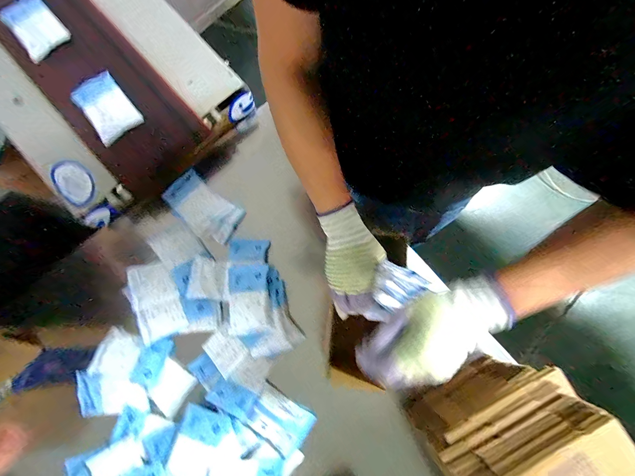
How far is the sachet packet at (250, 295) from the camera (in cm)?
53.2
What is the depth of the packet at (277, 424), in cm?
52.9
